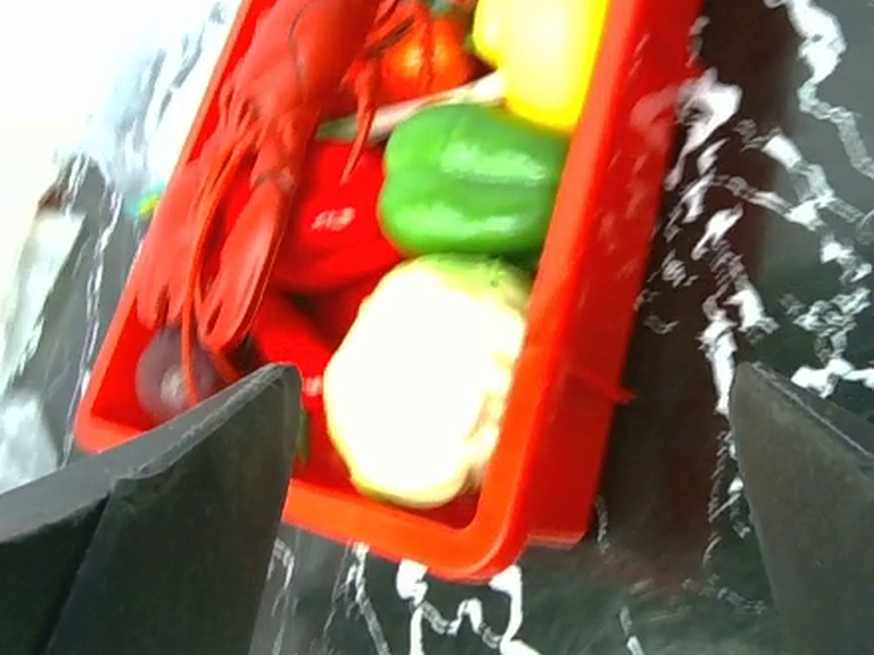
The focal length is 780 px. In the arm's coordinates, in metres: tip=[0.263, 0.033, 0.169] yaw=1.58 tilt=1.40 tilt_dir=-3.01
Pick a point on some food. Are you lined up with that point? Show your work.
Food: pixel (420, 372)
Spot straight below the gripper: (784, 516)
Offset right in the image ≈ -0.086 m
Offset up in the image ≈ 0.042 m
Image right, in the arm's axes = (cos(yaw), sin(yaw)) = (cos(1.58), sin(1.58)) = (-0.009, 1.000)
Image up, in the arm's axes = (-sin(yaw), cos(yaw)) = (-1.000, -0.009)
Move = offset right × image right + offset up × image up = -0.086 × (-0.009, 1.000) + 0.042 × (-1.000, -0.009) = (-0.041, -0.086) m
Goal = tip + move = (0.263, 0.033) + (-0.041, -0.086) = (0.222, -0.053) m
Length of the move = √((-0.041)² + (-0.086)²) = 0.095 m
Lined up (within 0.02 m)? 0.095 ≥ 0.02, so no
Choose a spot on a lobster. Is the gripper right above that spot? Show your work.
Lobster: pixel (318, 44)
Spot straight below the gripper: (784, 516)
Offset right in the image ≈ -0.164 m
Offset up in the image ≈ 0.233 m
Image right, in the arm's axes = (cos(yaw), sin(yaw)) = (cos(1.58), sin(1.58)) = (-0.009, 1.000)
Image up, in the arm's axes = (-sin(yaw), cos(yaw)) = (-1.000, -0.009)
Move = offset right × image right + offset up × image up = -0.164 × (-0.009, 1.000) + 0.233 × (-1.000, -0.009) = (-0.232, -0.166) m
Goal = tip + move = (0.263, 0.033) + (-0.232, -0.166) = (0.031, -0.133) m
Length of the move = √((-0.232)² + (-0.166)²) = 0.285 m
Lined up (within 0.02 m)? 0.285 ≥ 0.02, so no
